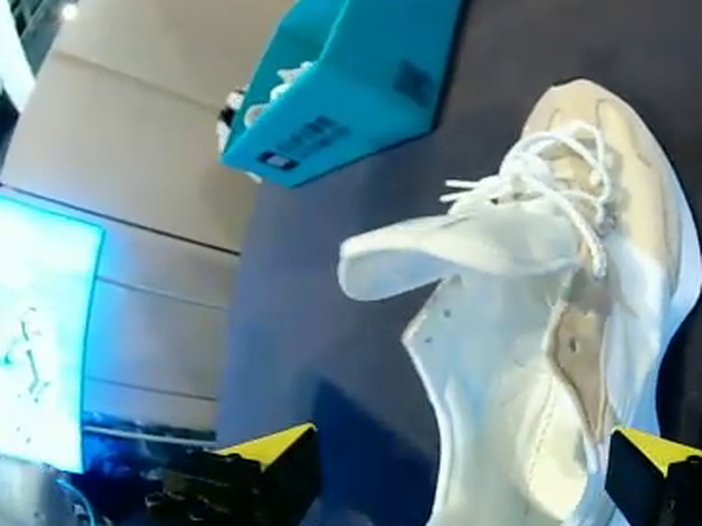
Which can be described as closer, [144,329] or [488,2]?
[488,2]

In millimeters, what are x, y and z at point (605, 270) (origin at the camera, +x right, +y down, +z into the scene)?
(93, 2, 128)

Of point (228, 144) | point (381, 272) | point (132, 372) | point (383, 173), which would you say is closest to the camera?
point (381, 272)

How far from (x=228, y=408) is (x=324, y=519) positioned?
432 millimetres

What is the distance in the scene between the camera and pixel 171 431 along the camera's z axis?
178.6cm

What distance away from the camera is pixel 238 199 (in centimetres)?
197.1

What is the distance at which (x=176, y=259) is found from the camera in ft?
5.98

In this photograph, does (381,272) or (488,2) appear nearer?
(381,272)

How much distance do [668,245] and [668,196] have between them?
2.8 centimetres

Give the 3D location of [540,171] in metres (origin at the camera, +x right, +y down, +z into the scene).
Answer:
(0.080, -0.041, 0.157)

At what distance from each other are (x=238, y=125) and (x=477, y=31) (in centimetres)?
41.8

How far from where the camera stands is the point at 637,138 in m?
0.16

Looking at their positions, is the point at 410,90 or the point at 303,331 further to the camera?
the point at 303,331

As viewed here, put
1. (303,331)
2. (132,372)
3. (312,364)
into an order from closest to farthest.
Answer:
(312,364)
(303,331)
(132,372)

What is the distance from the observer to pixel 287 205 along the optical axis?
699mm

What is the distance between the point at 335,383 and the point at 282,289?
0.23 m

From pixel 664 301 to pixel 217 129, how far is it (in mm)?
2059

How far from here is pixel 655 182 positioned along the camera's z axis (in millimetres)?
152

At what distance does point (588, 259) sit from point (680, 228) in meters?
0.08

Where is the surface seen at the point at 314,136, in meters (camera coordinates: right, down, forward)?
(-0.049, -0.151, 0.472)

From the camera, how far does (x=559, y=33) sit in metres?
0.28

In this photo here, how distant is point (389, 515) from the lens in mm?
320

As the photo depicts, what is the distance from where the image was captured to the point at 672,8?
0.19m
